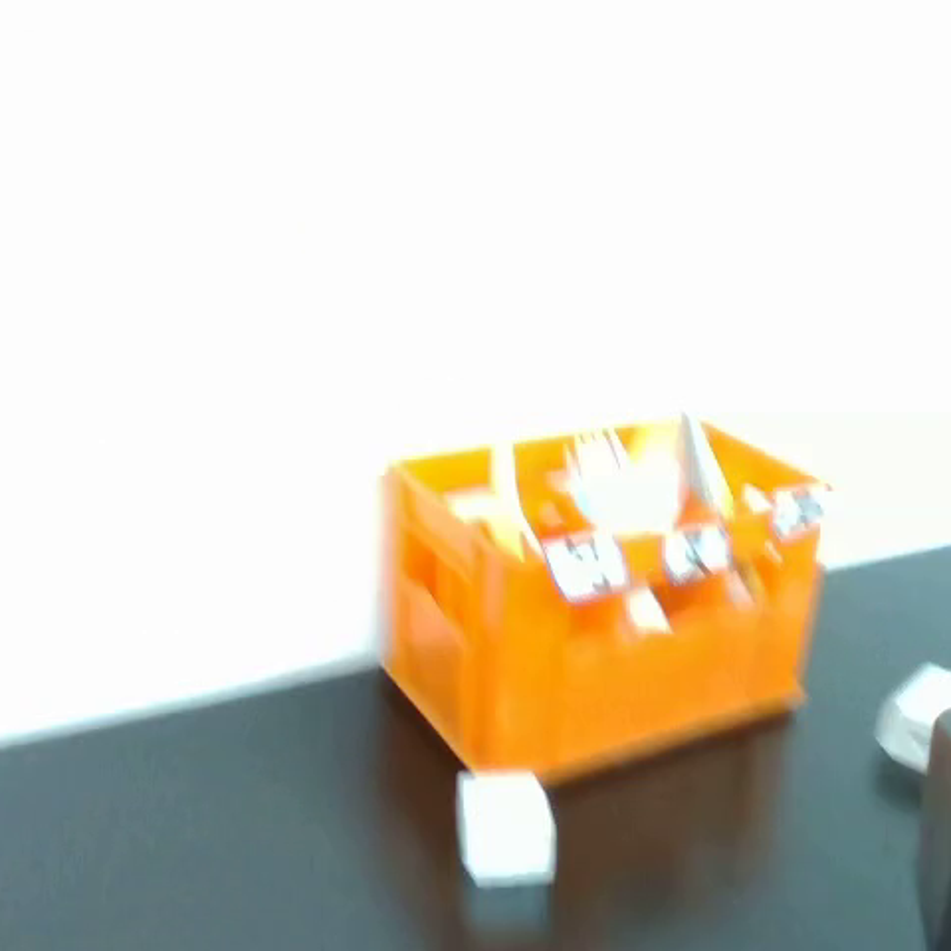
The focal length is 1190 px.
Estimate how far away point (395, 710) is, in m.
0.644
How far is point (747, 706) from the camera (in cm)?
65.6
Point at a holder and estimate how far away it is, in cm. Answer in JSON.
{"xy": [579, 656], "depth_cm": 57.5}
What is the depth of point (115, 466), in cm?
57.5
